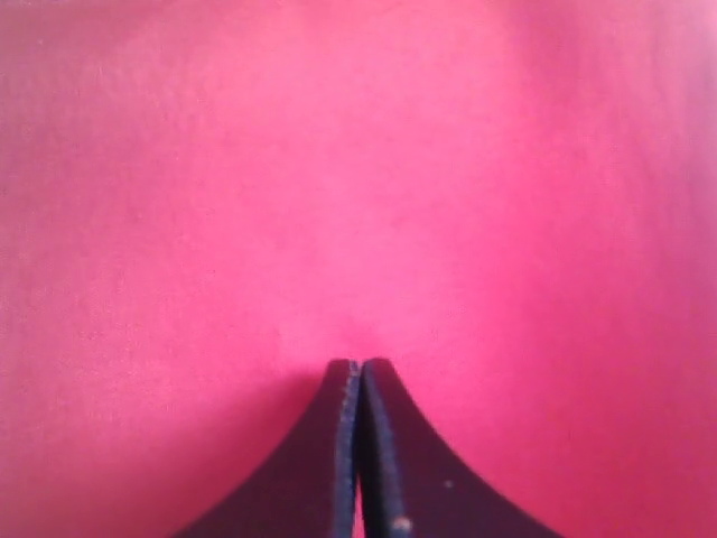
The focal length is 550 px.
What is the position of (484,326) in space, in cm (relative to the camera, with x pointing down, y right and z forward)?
(1.8, 2.8, 12.3)

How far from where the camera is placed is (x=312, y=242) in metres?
0.123

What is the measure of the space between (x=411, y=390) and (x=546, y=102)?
0.243ft

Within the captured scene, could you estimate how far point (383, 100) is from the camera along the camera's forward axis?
13.0 centimetres

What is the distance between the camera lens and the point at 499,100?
5.16 inches

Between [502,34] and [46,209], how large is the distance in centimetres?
11.1

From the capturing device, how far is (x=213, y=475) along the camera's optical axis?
114 mm

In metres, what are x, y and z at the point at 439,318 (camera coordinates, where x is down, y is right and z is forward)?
(0.016, 0.018, 0.122)

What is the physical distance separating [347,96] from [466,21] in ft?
0.113

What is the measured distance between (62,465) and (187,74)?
0.087 meters

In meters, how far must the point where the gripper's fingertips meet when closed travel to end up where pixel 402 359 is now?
0.013

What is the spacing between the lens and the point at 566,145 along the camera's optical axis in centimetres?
13.0

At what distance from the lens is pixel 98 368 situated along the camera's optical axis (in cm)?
11.5

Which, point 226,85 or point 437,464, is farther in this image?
point 226,85

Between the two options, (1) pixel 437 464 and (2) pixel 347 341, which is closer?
(1) pixel 437 464

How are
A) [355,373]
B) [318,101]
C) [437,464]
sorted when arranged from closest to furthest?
[437,464] < [355,373] < [318,101]

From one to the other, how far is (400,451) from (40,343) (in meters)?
0.080

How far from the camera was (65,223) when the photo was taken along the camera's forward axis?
12.0 centimetres

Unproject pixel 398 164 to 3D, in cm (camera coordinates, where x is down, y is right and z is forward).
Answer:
(-1.9, 1.0, 12.7)

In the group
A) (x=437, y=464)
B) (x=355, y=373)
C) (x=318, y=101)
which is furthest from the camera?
(x=318, y=101)

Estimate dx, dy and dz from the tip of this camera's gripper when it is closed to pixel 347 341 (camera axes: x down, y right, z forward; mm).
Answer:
(-11, -1, 0)

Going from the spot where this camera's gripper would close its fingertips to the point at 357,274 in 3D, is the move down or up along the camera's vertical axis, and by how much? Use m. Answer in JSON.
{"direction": "up", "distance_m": 0.026}

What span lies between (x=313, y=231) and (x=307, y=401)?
0.037 metres

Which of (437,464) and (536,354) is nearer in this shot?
(437,464)

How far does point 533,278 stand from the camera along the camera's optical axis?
12.5 centimetres

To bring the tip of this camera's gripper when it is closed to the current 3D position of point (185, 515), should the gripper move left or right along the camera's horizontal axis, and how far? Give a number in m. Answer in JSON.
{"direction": "left", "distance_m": 0.034}

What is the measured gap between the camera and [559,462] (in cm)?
12.0
